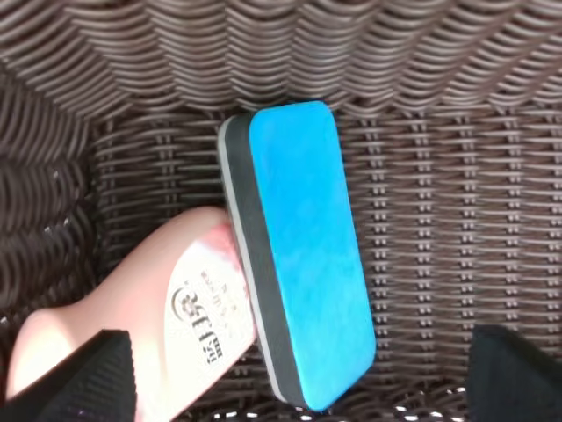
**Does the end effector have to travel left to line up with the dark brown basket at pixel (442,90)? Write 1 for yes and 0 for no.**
0

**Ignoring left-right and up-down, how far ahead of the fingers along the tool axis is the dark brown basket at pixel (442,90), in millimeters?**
120

